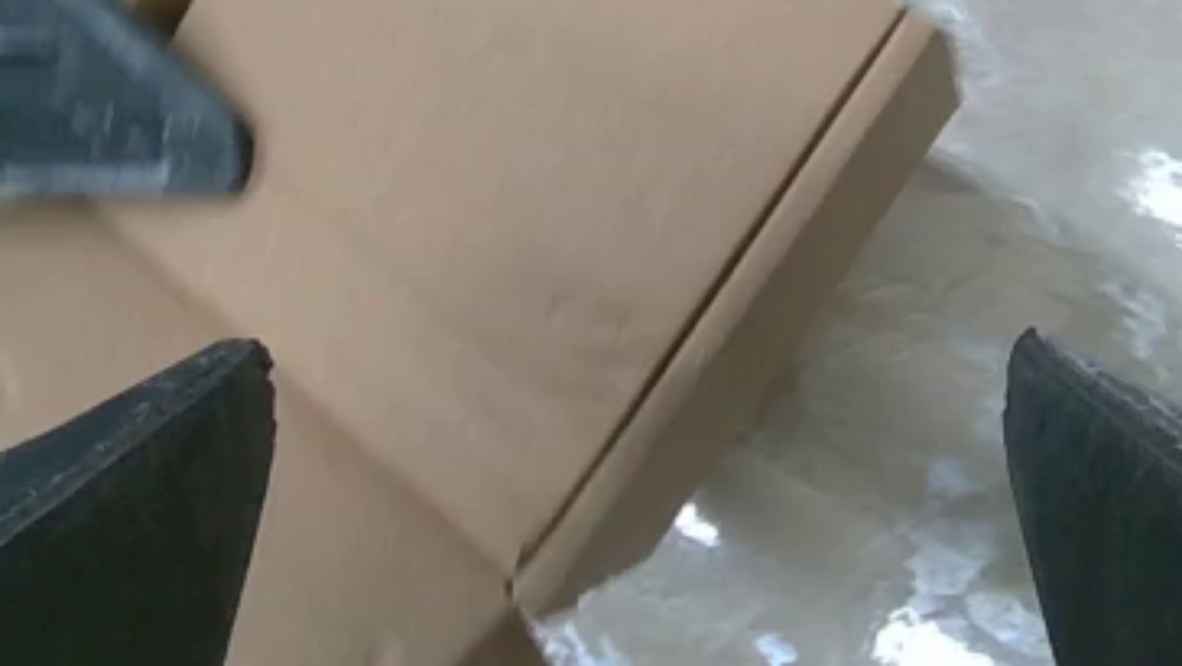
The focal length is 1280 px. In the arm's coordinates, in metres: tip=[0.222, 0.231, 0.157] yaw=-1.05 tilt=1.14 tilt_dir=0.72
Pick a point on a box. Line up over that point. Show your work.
Box: at (586, 128)
Spot straight below the gripper: (737, 391)
Error right in the image ≈ -0.018 m
Error up in the image ≈ 0.038 m
Image right, in the arm's axes = (cos(yaw), sin(yaw)) = (cos(-1.05), sin(-1.05)) = (0.498, -0.867)
Image up, in the arm's axes = (-sin(yaw), cos(yaw)) = (0.867, 0.498)
Move = error right × image right + error up × image up = -0.018 × (0.498, -0.867) + 0.038 × (0.867, 0.498) = (0.024, 0.035) m
Target = tip + move = (0.222, 0.231) + (0.024, 0.035) = (0.246, 0.266) m
Distance to move = √(0.024² + 0.035²) = 0.042 m
Already lined up (within 0.02 m)? 0.042 ≥ 0.02, so no
